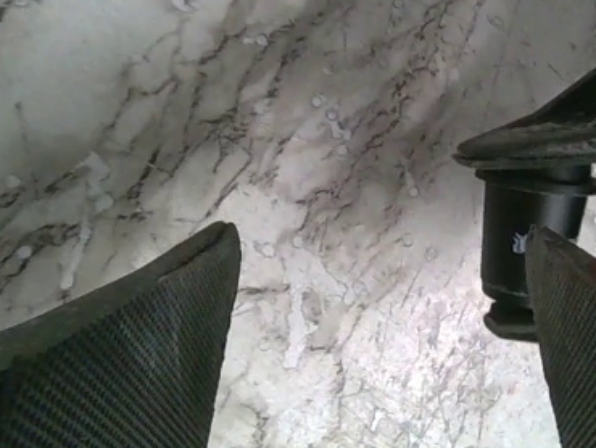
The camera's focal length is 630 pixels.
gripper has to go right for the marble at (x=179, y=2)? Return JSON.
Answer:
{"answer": false}
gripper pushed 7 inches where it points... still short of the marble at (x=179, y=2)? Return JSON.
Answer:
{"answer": false}
